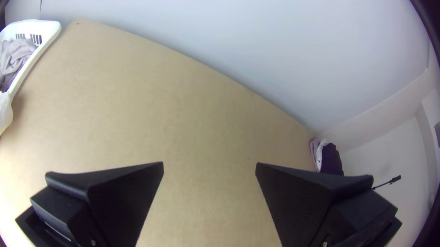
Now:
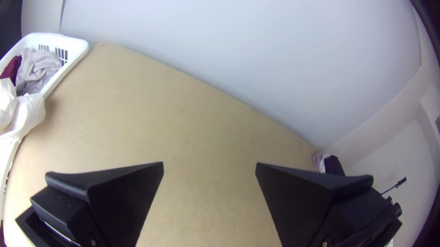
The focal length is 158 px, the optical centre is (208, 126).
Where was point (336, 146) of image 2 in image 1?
[333, 131]
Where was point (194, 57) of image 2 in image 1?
[183, 30]
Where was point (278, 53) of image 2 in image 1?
[281, 29]
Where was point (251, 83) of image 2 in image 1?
[247, 60]
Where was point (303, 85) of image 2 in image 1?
[305, 67]
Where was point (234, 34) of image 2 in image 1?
[230, 5]
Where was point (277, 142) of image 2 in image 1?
[274, 128]
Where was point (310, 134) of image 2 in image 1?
[308, 118]
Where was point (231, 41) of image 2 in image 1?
[226, 13]
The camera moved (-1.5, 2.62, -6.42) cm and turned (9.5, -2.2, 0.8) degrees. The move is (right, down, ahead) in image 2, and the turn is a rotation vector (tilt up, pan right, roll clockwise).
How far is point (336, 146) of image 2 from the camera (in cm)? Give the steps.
Match in image 1: (333, 131)
Lens distortion: too large to triangulate
Estimated depth ≈ 98.7 cm
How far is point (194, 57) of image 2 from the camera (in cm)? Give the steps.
Match in image 1: (183, 30)
Lens distortion: too large to triangulate
Estimated depth ≈ 54.3 cm
